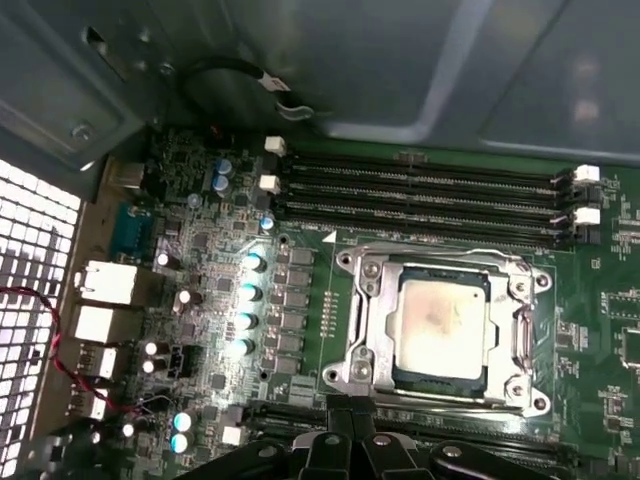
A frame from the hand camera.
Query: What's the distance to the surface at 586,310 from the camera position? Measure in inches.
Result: 7.3 in from the camera.
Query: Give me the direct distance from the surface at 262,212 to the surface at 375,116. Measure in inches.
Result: They're about 2.9 in apart.
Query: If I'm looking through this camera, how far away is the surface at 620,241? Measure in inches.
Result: Its depth is about 7.5 in.
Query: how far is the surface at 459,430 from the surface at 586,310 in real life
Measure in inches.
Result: I'd say 3.2 in.
